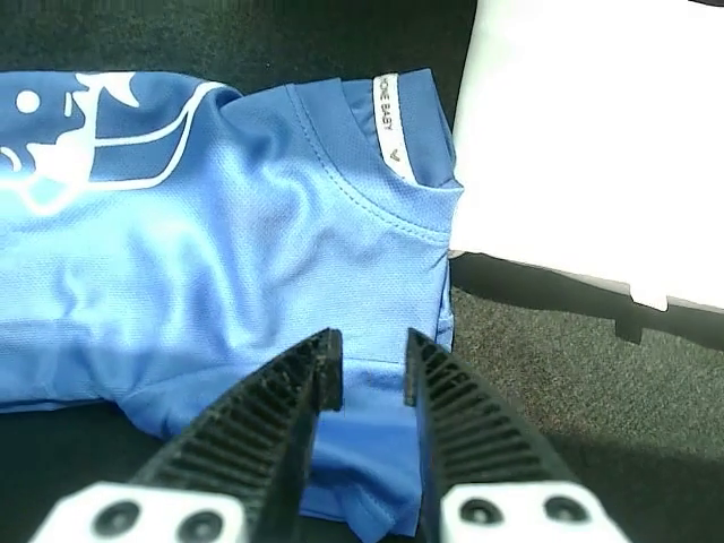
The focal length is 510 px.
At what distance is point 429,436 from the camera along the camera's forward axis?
9.4 cm

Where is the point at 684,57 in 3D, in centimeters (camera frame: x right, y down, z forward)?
(15.7, -10.0, 24.6)

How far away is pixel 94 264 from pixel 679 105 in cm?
28.2

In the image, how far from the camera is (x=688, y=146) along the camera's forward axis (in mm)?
243

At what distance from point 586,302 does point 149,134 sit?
225mm

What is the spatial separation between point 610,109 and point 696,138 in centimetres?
4.3

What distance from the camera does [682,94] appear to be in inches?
9.64

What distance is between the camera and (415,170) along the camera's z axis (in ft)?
0.752

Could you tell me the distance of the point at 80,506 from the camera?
0.240 feet

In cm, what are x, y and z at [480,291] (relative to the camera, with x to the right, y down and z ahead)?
(6.1, 1.3, 25.3)

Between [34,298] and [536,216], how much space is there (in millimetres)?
231

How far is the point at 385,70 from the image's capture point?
0.842 feet

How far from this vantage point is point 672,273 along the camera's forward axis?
0.233 metres

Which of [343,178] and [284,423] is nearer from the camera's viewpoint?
[284,423]

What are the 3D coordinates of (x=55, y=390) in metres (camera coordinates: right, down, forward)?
(-0.135, 0.056, 0.231)

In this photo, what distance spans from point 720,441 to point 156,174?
303mm

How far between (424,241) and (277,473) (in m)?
0.153

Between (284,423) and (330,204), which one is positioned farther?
(330,204)

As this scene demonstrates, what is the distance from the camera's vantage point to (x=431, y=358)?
0.122 meters

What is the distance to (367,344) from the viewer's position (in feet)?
0.746
